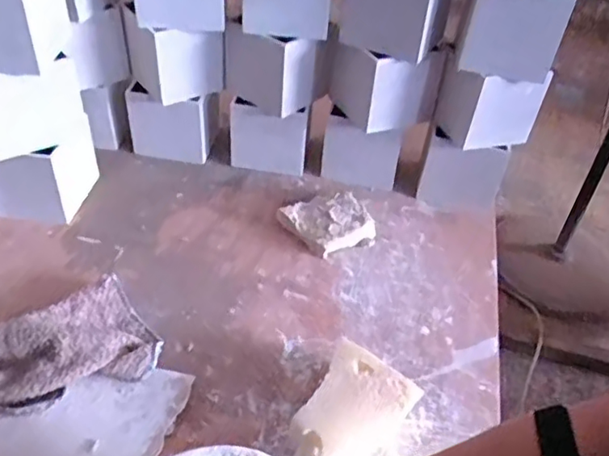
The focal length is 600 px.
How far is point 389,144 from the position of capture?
85.0 centimetres

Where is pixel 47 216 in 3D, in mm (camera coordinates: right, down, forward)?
(-340, -15, 805)

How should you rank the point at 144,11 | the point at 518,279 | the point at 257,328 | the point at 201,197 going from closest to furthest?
1. the point at 257,328
2. the point at 144,11
3. the point at 201,197
4. the point at 518,279

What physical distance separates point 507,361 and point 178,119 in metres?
1.010

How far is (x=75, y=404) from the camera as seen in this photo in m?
0.599

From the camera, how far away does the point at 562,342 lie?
1.519m

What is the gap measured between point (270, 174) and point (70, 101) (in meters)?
0.300

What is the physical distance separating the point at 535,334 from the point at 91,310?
1.202 meters

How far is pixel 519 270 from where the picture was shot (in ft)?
5.369

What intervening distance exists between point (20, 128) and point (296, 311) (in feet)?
1.289

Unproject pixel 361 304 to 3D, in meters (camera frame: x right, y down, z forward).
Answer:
(0.069, 0.093, 0.721)

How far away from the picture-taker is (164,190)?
899mm

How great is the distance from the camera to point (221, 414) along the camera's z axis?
0.603 meters

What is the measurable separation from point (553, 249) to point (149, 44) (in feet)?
4.232

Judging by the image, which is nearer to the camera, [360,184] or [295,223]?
[295,223]

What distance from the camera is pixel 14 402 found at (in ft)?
1.880

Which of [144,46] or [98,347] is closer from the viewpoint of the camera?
[98,347]

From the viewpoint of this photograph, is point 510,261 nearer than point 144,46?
No

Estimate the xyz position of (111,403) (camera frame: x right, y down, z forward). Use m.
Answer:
(-0.190, 0.174, 0.601)

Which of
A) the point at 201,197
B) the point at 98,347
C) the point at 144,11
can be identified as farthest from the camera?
the point at 201,197

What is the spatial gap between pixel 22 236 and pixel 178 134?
266 mm

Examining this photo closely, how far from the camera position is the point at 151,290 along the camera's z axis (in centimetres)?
73.5

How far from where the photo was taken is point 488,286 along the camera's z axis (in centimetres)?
77.2
